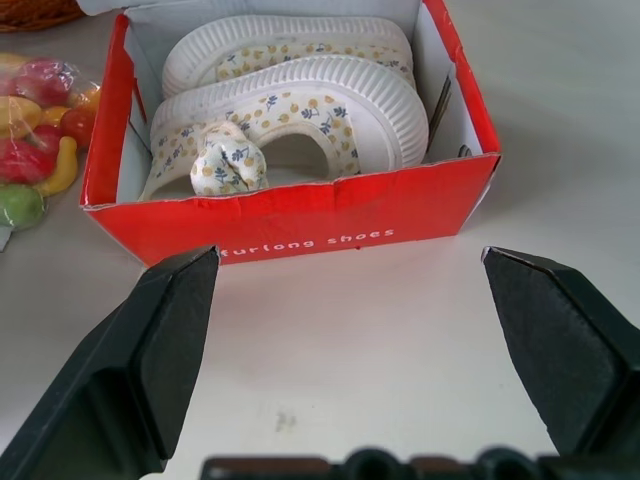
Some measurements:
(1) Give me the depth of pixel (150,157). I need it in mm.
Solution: 256
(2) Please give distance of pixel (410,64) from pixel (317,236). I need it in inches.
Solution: 5.3
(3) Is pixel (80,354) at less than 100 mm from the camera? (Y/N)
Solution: Y
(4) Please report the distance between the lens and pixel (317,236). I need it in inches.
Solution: 8.8
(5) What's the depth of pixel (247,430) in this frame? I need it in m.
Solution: 0.206
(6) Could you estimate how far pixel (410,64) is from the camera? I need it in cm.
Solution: 25.9
